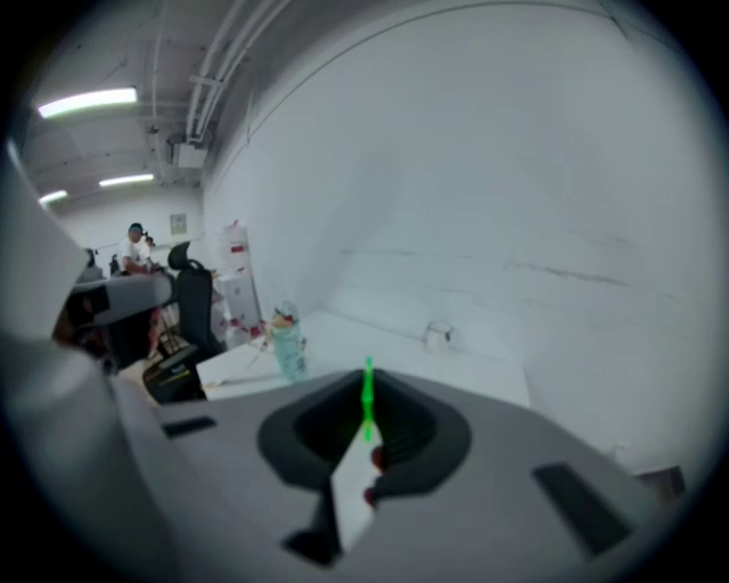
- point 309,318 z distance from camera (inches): 31.9
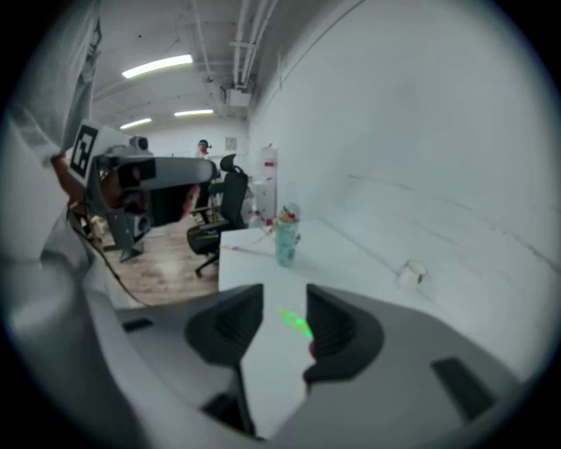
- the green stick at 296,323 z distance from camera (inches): 10.8
